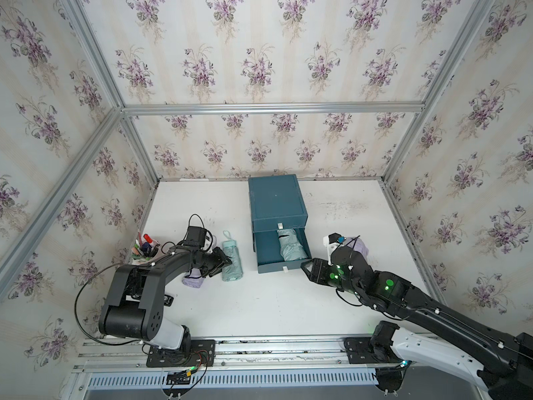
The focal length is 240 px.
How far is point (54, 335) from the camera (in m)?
0.666
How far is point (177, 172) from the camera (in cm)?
123.8
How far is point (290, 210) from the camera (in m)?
0.826
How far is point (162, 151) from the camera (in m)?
1.142
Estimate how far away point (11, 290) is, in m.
0.560
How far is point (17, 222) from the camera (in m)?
0.576
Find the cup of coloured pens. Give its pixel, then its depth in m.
(143, 245), 0.879 m
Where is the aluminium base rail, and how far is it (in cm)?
(314, 355), 74.7 cm
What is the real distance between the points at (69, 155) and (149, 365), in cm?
67.1
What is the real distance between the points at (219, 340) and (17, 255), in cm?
56.9
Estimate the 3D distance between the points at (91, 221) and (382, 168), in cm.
128.3
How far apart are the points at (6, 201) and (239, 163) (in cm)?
81.8
